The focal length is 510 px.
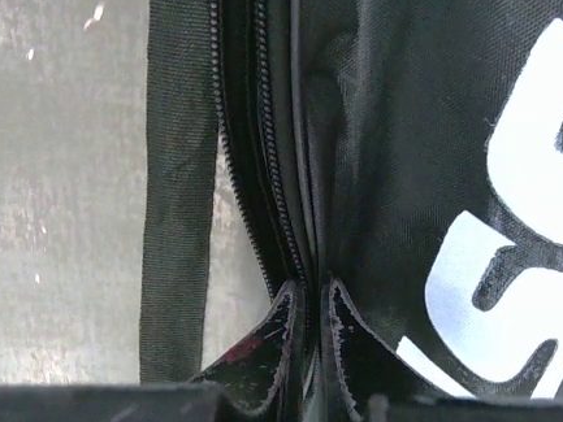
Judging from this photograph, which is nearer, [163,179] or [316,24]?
[316,24]

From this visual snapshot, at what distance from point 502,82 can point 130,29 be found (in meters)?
0.09

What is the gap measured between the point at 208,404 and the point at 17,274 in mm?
140

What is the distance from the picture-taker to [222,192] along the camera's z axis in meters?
0.14

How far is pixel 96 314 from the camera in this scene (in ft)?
0.52

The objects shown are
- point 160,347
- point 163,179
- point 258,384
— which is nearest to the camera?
point 258,384

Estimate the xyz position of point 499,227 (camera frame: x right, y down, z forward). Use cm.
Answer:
(6.0, 0.5, 13.5)

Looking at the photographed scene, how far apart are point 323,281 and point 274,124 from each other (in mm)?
43

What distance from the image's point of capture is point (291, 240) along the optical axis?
13.3 cm

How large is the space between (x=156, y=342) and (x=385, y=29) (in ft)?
0.37

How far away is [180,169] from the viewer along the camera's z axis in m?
0.14

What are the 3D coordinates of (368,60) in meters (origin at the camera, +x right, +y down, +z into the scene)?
(0.021, -0.035, 0.119)

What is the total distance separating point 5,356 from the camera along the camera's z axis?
0.546ft

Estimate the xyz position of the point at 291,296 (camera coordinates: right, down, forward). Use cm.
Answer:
(0.3, 2.1, 12.3)

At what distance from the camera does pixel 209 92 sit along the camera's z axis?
0.409 feet

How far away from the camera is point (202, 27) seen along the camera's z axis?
11.7 centimetres

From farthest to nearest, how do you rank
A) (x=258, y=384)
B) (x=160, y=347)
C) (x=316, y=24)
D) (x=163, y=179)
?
1. (x=160, y=347)
2. (x=163, y=179)
3. (x=316, y=24)
4. (x=258, y=384)

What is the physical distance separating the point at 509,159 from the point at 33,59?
120 millimetres

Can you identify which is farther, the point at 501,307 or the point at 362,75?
the point at 501,307

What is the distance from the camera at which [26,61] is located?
0.13 m

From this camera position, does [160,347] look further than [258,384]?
Yes

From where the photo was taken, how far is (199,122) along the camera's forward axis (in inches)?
5.09
